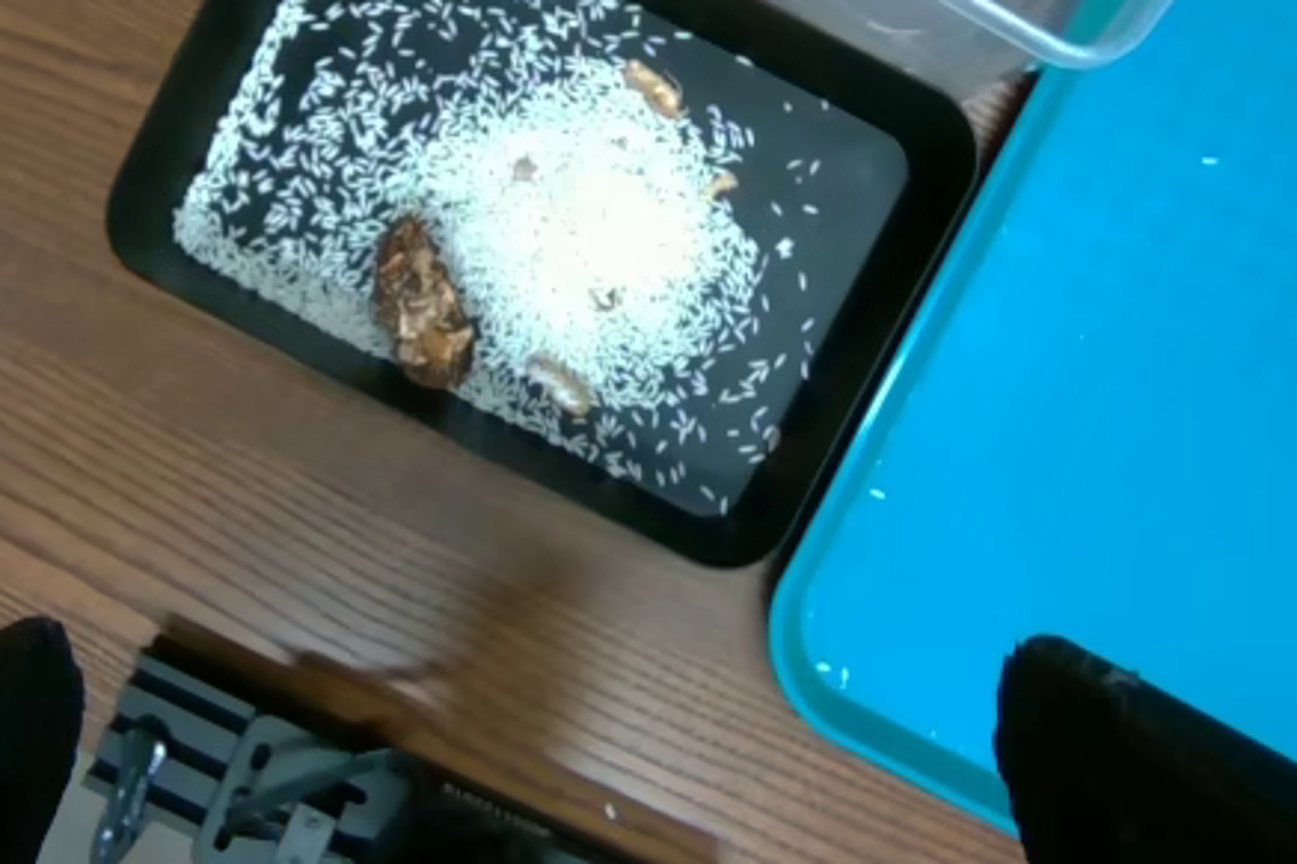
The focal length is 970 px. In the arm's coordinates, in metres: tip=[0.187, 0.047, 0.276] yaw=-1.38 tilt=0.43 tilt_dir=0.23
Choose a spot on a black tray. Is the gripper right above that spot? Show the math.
Black tray: pixel (200, 149)
Spot straight below the gripper: (554, 401)
Offset right in the image ≈ -0.139 m
Offset up in the image ≈ 0.097 m
Image right, in the arm's axes = (cos(yaw), sin(yaw)) = (cos(-1.38), sin(-1.38)) = (0.190, -0.982)
Image up, in the arm's axes = (-sin(yaw), cos(yaw)) = (0.982, 0.190)
Move = offset right * image right + offset up * image up = -0.139 * (0.190, -0.982) + 0.097 * (0.982, 0.190) = (0.069, 0.155) m
Target = tip + move = (0.187, 0.047) + (0.069, 0.155) = (0.256, 0.202) m
Length of the move = sqrt(0.069^2 + 0.155^2) = 0.170 m
Lined up (within 0.02 m)? 0.170 >= 0.02, so no
